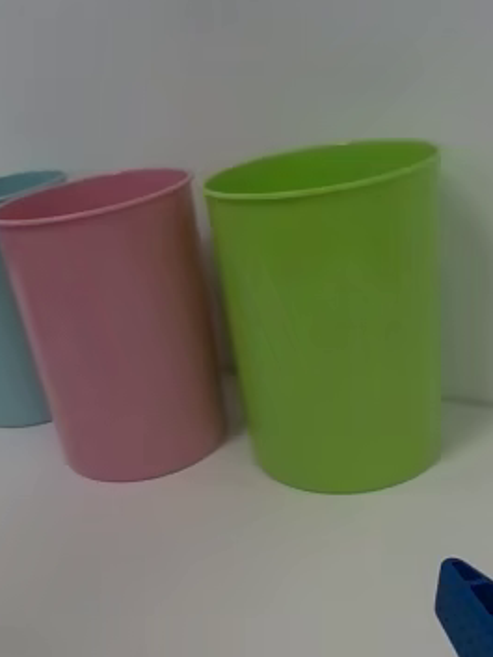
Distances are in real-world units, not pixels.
### Calculate the distance from the point at [114, 129] to the point at [479, 296]. No need to be exact.
About 35 cm

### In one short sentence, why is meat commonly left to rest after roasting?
Resting allows the juices to redistribute throughout the meat.

### Judging from the image, how far is the pink bin at [118, 330] from the point at [211, 190]? No need to be exact.
About 12 cm

### Which has the lower depth value, the point at [114, 129] or the point at [293, 6]?
The point at [293, 6]

### Need depth of the pink bin at [118, 330] from the camera. No need to be exact.
About 52 cm

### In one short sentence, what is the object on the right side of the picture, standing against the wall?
It is a green open-topped bin.

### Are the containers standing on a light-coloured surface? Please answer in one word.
Yes

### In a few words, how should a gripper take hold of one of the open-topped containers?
Gently pinch the rim.

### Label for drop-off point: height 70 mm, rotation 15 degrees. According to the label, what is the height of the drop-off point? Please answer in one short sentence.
The height of the drop-off point is 70 mm.

